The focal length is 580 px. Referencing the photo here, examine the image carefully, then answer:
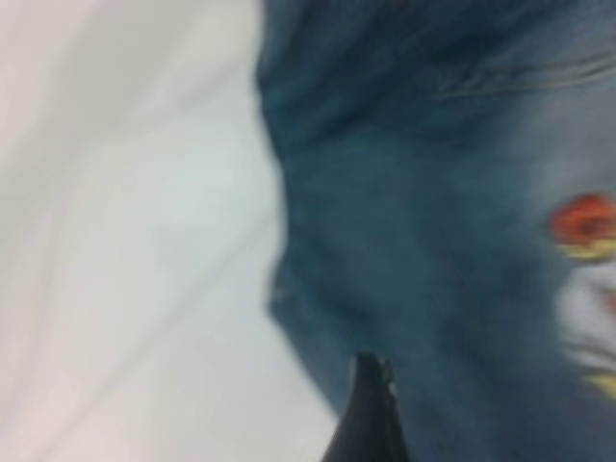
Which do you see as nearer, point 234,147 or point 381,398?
point 381,398

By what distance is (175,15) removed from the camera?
1.161ft

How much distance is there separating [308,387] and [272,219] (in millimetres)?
89

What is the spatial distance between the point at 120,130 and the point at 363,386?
0.29 m

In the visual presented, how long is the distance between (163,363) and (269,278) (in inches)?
3.09

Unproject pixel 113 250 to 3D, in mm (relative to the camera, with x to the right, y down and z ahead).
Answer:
(-112, 9, 348)

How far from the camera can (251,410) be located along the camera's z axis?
30.6 centimetres

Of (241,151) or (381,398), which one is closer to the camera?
(381,398)

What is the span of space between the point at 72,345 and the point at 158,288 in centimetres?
6.5

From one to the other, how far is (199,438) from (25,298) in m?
0.14

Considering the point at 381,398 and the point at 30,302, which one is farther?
the point at 30,302

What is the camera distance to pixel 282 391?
11.88 inches

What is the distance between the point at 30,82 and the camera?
385 millimetres

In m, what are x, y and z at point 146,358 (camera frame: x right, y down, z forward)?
(-0.088, 0.069, 0.331)

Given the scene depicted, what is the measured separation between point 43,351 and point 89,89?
0.535 feet

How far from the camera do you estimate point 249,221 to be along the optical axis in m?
0.32

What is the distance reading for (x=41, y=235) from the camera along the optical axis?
14.41 inches

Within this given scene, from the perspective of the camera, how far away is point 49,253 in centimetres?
36.2

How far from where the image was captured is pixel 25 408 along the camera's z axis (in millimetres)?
353

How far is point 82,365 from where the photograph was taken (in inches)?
13.55

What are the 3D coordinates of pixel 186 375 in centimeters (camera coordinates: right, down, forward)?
(-6.4, 7.6, 32.1)
